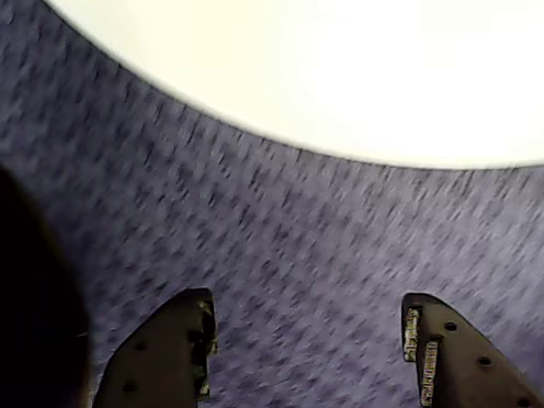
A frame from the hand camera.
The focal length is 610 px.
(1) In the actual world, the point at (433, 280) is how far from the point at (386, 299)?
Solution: About 1.5 cm.
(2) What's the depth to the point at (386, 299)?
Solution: About 17.0 cm.
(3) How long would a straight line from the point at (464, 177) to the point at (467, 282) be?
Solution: About 3.1 cm.
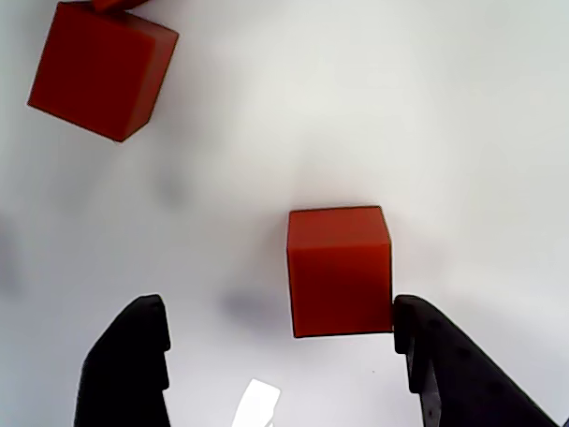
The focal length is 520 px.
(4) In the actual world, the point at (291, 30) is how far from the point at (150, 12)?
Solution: About 3.6 cm.
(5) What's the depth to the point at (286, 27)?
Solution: About 11.6 cm.
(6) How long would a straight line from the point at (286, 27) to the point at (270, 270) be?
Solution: About 6.1 cm.
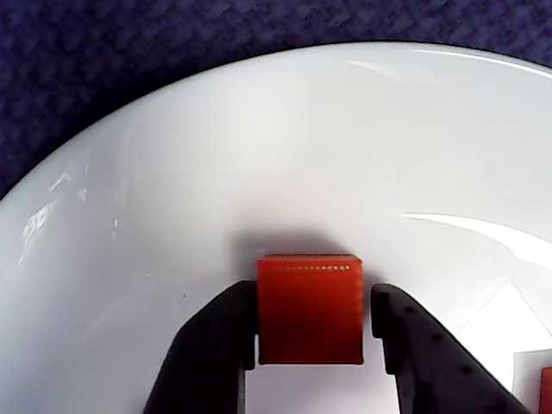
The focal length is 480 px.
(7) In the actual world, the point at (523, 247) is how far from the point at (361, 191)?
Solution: About 4.8 cm.
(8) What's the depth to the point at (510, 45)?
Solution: About 11.9 cm.
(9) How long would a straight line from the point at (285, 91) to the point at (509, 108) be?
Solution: About 5.5 cm.
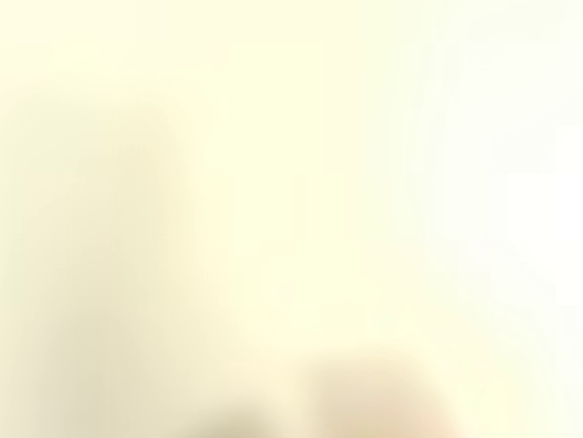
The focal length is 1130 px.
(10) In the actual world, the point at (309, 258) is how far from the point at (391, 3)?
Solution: About 4.3 cm.
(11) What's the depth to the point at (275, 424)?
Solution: About 18.0 cm.
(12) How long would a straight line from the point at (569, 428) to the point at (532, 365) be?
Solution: About 1.2 cm.
